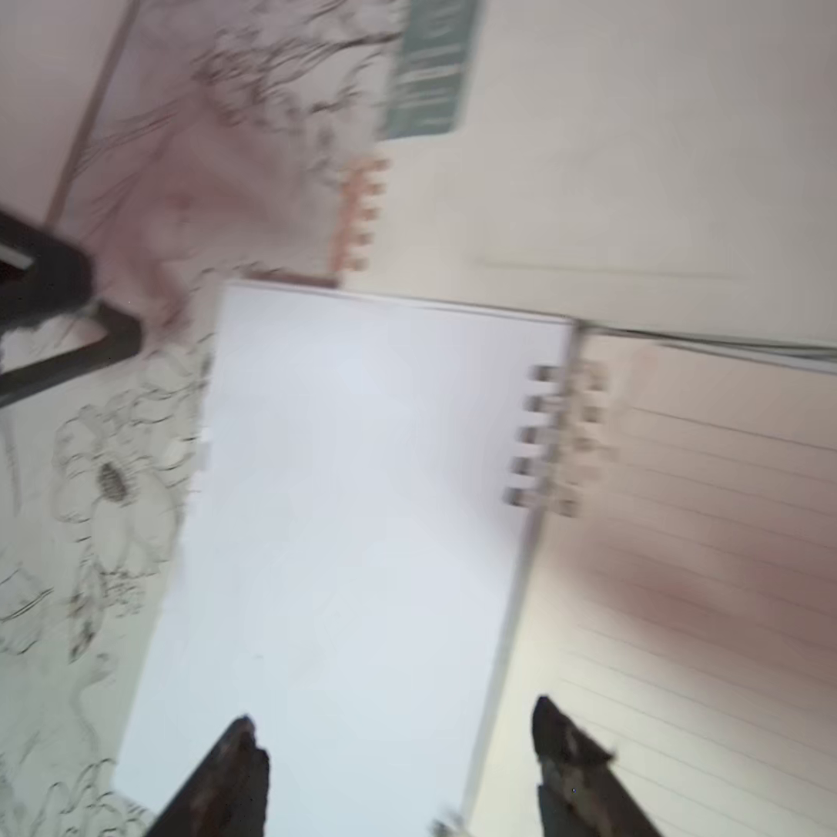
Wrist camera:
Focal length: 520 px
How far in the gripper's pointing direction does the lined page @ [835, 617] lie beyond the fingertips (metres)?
about 0.042m

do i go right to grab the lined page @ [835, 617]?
yep

